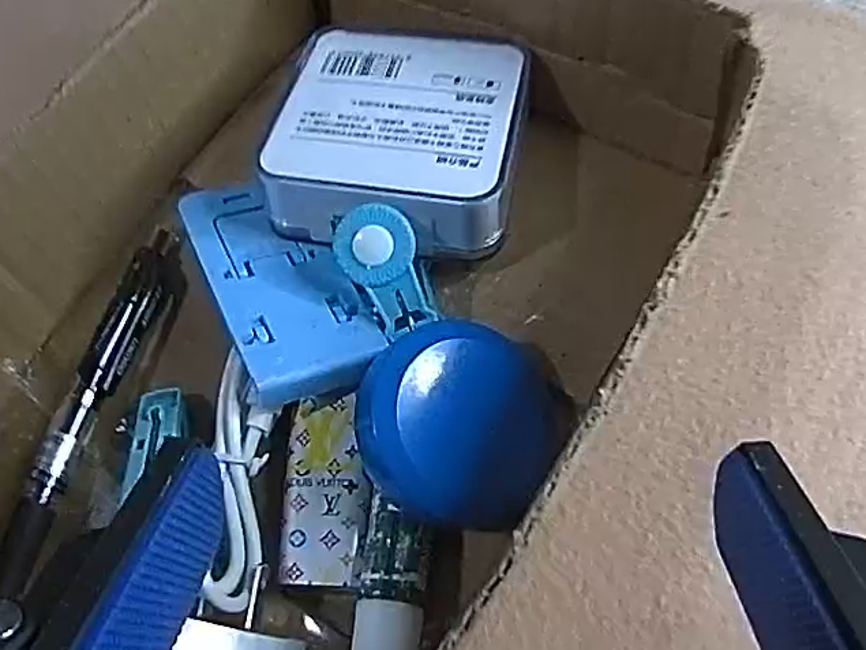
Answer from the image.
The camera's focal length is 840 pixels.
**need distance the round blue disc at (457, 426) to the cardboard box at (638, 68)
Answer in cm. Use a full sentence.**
In the real scene, the round blue disc at (457, 426) and the cardboard box at (638, 68) are separated by 11.3cm, point to point.

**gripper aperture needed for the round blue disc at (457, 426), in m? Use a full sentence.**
The real-world width of the round blue disc at (457, 426) is close to 0.049m.

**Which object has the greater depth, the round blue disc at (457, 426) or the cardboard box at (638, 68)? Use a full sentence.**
Of the round blue disc at (457, 426) and the cardboard box at (638, 68), the one farther from the camera is the cardboard box.

